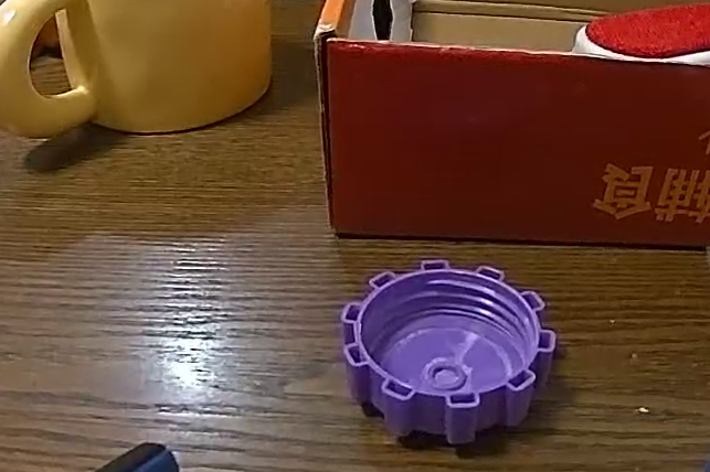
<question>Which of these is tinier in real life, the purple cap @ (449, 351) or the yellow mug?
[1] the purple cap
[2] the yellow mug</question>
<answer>[1] the purple cap</answer>
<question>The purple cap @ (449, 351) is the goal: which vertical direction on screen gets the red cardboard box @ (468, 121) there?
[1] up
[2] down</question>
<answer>[2] down</answer>
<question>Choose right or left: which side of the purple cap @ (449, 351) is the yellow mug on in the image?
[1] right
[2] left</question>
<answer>[2] left</answer>
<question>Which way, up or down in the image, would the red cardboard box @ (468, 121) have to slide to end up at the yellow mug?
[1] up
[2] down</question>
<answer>[1] up</answer>
